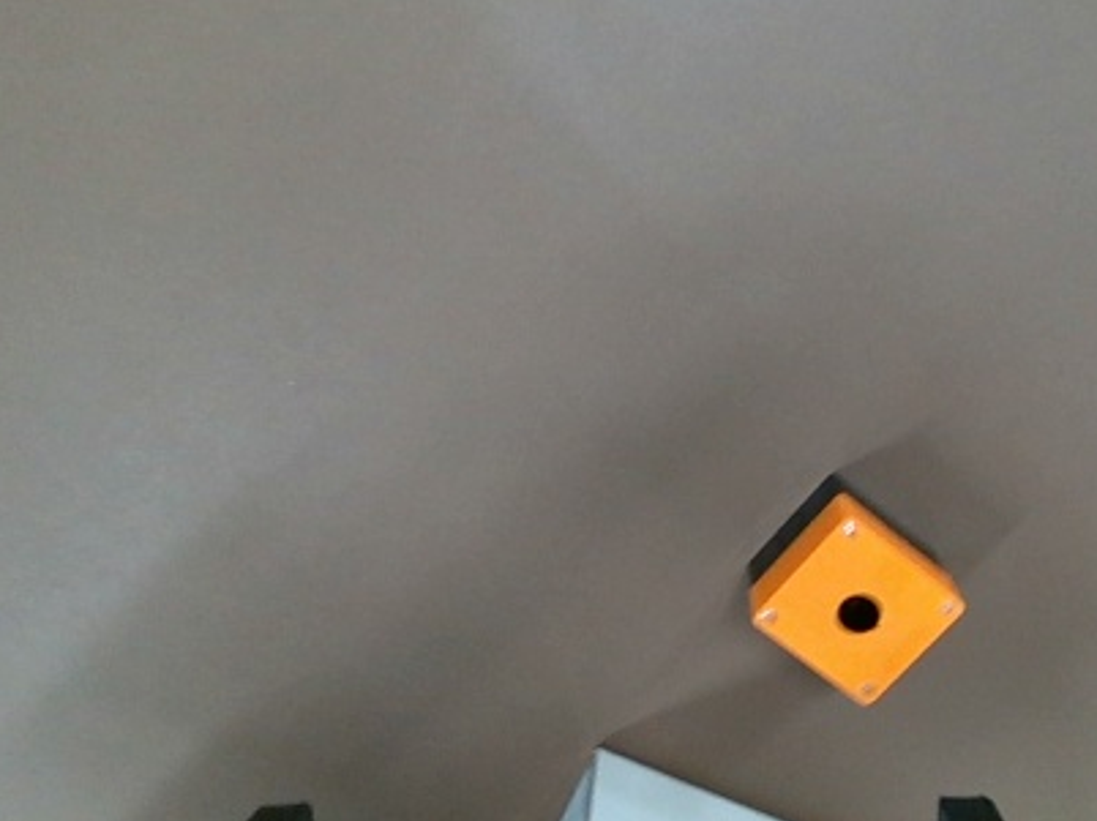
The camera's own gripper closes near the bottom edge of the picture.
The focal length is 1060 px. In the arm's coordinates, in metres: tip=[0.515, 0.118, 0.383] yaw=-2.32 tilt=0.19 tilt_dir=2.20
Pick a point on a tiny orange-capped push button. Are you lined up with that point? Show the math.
Tiny orange-capped push button: pixel (858, 604)
Going straight down, the gripper lands at: (695, 321)
Error right in the image ≈ 0.081 m
Error up in the image ≈ -0.132 m
Image right, in the arm's axes = (cos(yaw), sin(yaw)) = (cos(-2.32), sin(-2.32)) = (-0.681, -0.732)
Image up, in the arm's axes = (-sin(yaw), cos(yaw)) = (0.732, -0.681)
Move = error right × image right + error up × image up = 0.081 × (-0.681, -0.732) + (-0.132) × (0.732, -0.681) = (-0.152, 0.031) m
Target = tip + move = (0.515, 0.118) + (-0.152, 0.031) = (0.363, 0.149) m
Distance to move = √((-0.152)² + 0.031²) = 0.155 m
Lined up (within 0.02 m)? 0.155 ≥ 0.02, so no
